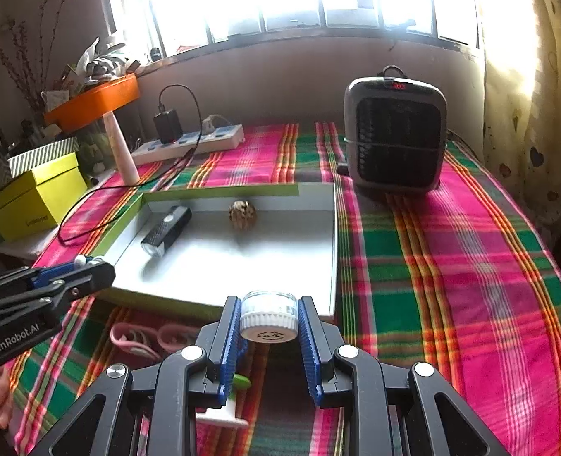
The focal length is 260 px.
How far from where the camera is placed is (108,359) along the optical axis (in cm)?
16.0

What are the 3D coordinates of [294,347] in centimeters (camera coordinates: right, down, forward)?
(1.1, 8.3, 16.4)

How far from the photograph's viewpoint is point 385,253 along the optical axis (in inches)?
8.61

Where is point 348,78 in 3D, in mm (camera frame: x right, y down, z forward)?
(161, -346, 501)

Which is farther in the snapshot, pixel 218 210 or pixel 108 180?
pixel 108 180

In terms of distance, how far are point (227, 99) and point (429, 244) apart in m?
0.563

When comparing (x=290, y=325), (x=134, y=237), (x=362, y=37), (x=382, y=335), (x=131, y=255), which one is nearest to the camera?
(x=290, y=325)

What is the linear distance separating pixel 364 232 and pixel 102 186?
51.6 centimetres

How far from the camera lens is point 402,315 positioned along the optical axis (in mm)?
169

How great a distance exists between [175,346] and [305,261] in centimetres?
12.8

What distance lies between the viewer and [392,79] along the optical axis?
21.8cm

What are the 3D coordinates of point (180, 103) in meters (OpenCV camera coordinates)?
(-0.262, -0.337, 0.588)

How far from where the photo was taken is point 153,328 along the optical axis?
0.601 ft

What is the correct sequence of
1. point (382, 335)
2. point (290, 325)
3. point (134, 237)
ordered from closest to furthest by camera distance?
point (290, 325)
point (382, 335)
point (134, 237)

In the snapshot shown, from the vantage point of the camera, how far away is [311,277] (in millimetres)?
208

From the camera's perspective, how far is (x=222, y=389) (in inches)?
2.57

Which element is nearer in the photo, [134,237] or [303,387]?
[303,387]

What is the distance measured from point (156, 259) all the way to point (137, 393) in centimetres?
20.8

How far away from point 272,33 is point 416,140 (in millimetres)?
456

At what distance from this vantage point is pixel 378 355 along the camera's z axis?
149 mm

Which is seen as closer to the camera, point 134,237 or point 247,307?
point 247,307

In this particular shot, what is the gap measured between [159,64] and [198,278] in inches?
24.77

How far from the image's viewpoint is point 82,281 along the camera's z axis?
0.401 feet
